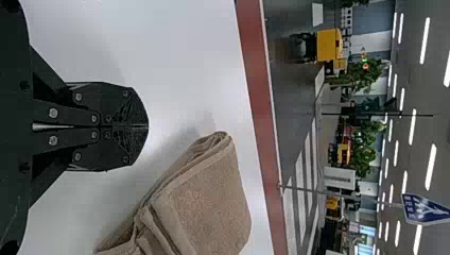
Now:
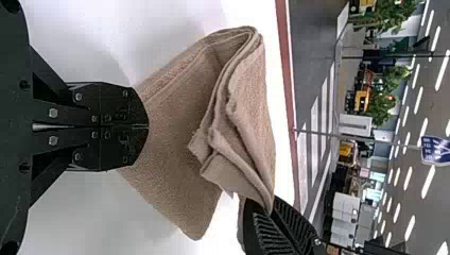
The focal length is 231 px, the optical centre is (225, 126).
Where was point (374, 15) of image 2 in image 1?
[347, 77]
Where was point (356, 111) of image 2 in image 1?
[339, 163]
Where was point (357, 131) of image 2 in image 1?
[342, 184]
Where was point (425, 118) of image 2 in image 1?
[404, 170]
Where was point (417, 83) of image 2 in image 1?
[392, 137]
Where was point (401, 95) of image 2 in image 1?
[380, 147]
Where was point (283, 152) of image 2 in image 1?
[264, 236]
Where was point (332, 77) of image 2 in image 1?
[314, 132]
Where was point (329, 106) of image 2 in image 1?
[313, 162]
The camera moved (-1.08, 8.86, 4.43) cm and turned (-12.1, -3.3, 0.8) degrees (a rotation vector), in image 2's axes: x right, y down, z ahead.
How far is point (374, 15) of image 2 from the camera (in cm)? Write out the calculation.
In image 1: (347, 77)
Lens distortion: small
Corrected for the turn = (347, 77) rotated by (12.1, 3.3, -0.8) degrees = (373, 18)
Shift in y = 18 - 15 = 3 px, too small to triangulate
Depth ≈ 714.6 cm
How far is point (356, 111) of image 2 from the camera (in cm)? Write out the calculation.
In image 1: (339, 163)
Lens distortion: small
Corrected for the turn = (339, 163) rotated by (12.1, 3.3, -0.8) degrees = (355, 113)
Shift in y = 113 - 111 = 2 px, too small to triangulate
Depth ≈ 828.3 cm
